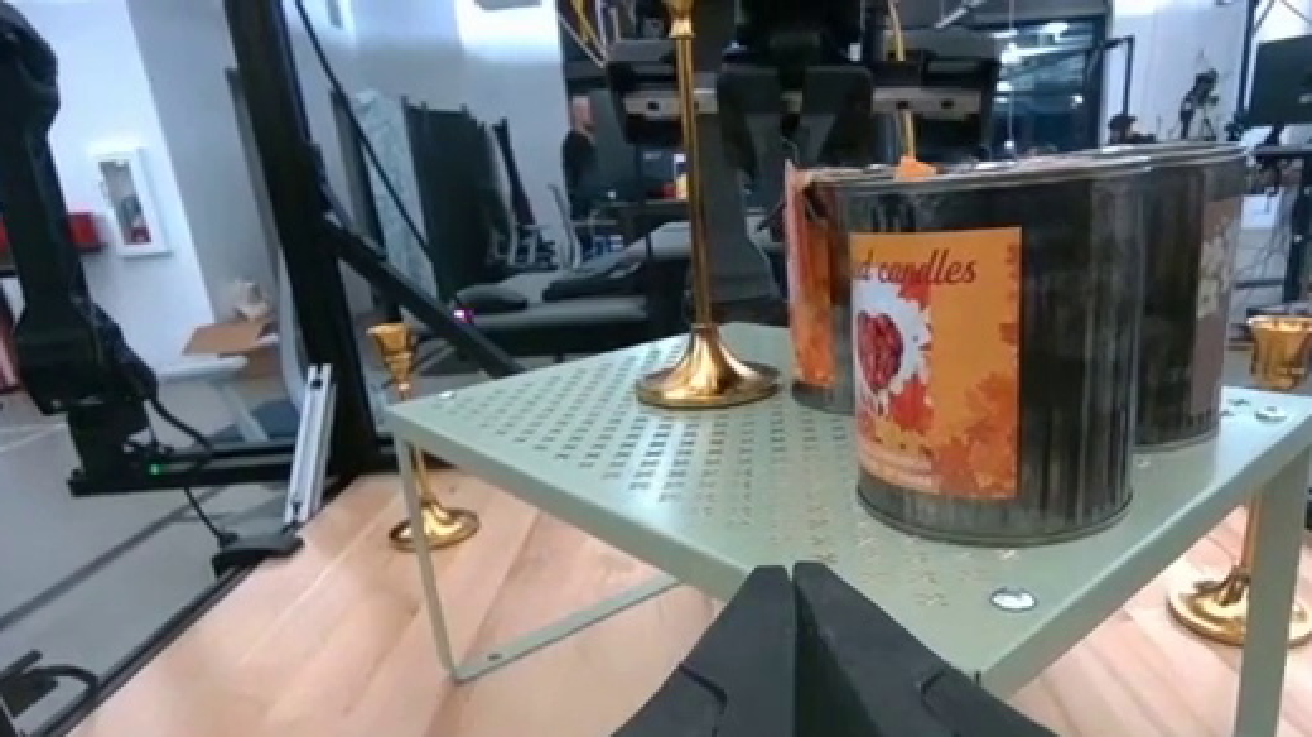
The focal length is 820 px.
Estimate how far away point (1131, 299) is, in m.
0.175
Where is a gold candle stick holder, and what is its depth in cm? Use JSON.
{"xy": [1209, 607], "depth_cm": 44.0}
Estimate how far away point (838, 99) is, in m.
0.363
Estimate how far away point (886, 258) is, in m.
0.178
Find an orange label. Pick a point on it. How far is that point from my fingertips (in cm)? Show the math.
Where the fingertips would meet: pixel (798, 599), depth ~ 10.9 cm
Orange label: pixel (934, 278), depth ~ 17.0 cm
Ahead = object depth - fingertip depth = 17.0 - 10.9 = 6.1 cm
Right of the fingertips ~ 3.4 cm
Down from the fingertips ~ -5.6 cm
Distance = sqrt(ahead**2 + right**2 + down**2) = sqrt(6.1**2 + 3.4**2 + (-5.6)**2) = 9.0 cm
